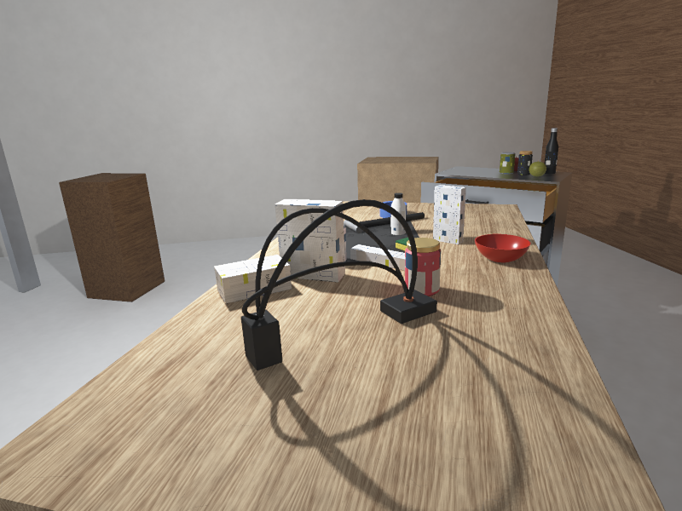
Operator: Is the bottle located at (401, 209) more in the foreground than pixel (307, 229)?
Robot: no
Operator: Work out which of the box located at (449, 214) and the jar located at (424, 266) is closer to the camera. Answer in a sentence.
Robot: The jar is in front.
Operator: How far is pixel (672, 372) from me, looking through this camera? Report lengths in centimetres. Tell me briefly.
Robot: About 200.5 cm.
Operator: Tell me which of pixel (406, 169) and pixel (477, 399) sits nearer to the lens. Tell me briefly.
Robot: Going with pixel (477, 399).
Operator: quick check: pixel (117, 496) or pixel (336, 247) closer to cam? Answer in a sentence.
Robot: That's pixel (117, 496).
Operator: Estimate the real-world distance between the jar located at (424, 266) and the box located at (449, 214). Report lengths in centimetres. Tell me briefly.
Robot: About 43.9 cm.
